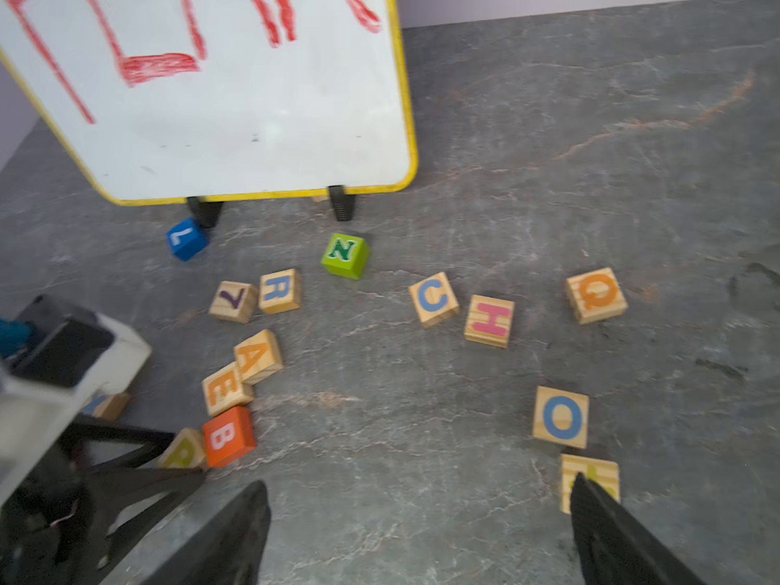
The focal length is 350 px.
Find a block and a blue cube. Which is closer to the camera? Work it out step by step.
Block: at (598, 302), depth ≈ 23.8 cm
Blue cube: at (185, 239), depth ≈ 33.5 cm
Depths: 23.8 < 33.5
Closer: block
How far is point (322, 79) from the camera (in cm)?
25.7
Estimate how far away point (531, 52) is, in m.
0.361
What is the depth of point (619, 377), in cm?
23.0
